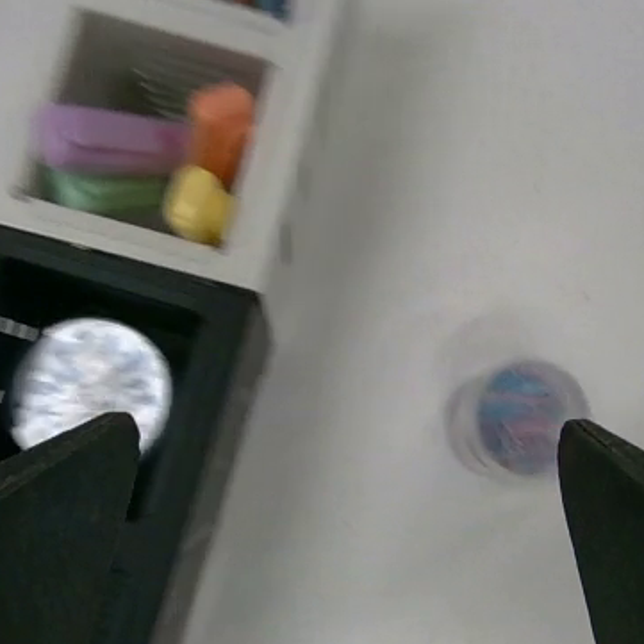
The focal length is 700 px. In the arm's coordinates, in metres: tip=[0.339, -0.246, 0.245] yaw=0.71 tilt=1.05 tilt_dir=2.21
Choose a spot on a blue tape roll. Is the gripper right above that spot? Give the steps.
Blue tape roll: pixel (523, 418)
Where the gripper would land: (308, 449)
Error right in the image ≈ 0.102 m
Error up in the image ≈ 0.015 m
Image right, in the arm's axes = (cos(yaw), sin(yaw)) = (cos(0.71), sin(0.71)) = (0.758, 0.652)
Image up, in the arm's axes = (-sin(yaw), cos(yaw)) = (-0.652, 0.758)
Move = error right · image right + error up · image up = 0.102 · (0.758, 0.652) + 0.015 · (-0.652, 0.758) = (0.068, 0.078) m
New position = tip + move = (0.339, -0.246) + (0.068, 0.078) = (0.407, -0.168) m
Length of the move = √(0.068² + 0.078²) = 0.103 m
Lined up (within 0.02 m)? 0.103 ≥ 0.02, so no
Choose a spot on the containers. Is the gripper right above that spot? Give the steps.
Containers: pixel (273, 197)
Where the gripper would land: (308, 449)
Error right in the image ≈ -0.020 m
Error up in the image ≈ 0.089 m
Image right, in the arm's axes = (cos(yaw), sin(yaw)) = (cos(0.71), sin(0.71)) = (0.758, 0.652)
Image up, in the arm's axes = (-sin(yaw), cos(yaw)) = (-0.652, 0.758)
Move = error right · image right + error up · image up = -0.020 · (0.758, 0.652) + 0.089 · (-0.652, 0.758) = (-0.073, 0.054) m
New position = tip + move = (0.339, -0.246) + (-0.073, 0.054) = (0.266, -0.192) m
Length of the move = √((-0.073)² + 0.054²) = 0.091 m
Lined up (within 0.02 m)? 0.091 ≥ 0.02, so no
